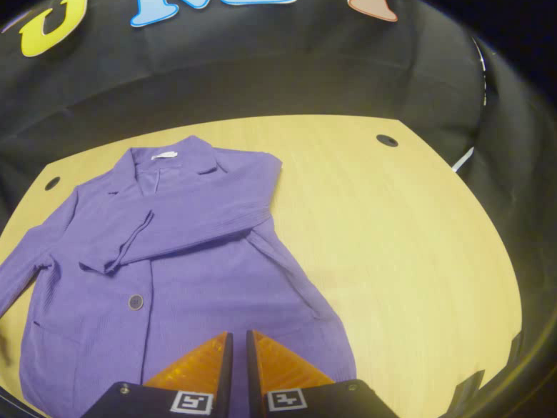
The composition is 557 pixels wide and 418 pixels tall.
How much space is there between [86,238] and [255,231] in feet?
0.925

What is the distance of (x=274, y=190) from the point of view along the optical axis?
0.373m

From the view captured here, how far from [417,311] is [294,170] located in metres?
0.328

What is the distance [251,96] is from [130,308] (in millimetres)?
584

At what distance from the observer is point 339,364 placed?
17.6cm

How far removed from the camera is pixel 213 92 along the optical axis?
1.641 ft

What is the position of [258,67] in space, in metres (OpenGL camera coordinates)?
(-0.028, 0.401, -0.467)

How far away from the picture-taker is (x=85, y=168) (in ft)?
1.391

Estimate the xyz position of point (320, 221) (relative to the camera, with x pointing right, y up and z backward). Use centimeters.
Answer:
(6.1, -2.0, -32.7)

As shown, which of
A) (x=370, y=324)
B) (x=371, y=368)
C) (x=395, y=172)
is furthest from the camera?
(x=395, y=172)

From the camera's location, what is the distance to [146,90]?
0.447 meters

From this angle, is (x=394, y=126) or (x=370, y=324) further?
(x=394, y=126)

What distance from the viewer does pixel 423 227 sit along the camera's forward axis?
326 mm

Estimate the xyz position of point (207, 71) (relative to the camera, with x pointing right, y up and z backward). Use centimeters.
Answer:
(-15.0, 39.1, -44.8)

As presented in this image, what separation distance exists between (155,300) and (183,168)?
274mm

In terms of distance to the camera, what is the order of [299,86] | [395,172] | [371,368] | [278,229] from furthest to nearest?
[299,86] → [395,172] → [278,229] → [371,368]

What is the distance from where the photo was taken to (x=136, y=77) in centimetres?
40.8

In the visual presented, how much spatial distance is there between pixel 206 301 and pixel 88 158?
1.931ft

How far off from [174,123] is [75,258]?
47.0 centimetres

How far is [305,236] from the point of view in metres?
0.307

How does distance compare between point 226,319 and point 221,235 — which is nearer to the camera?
point 226,319

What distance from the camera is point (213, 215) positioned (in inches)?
11.48

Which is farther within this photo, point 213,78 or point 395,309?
point 213,78
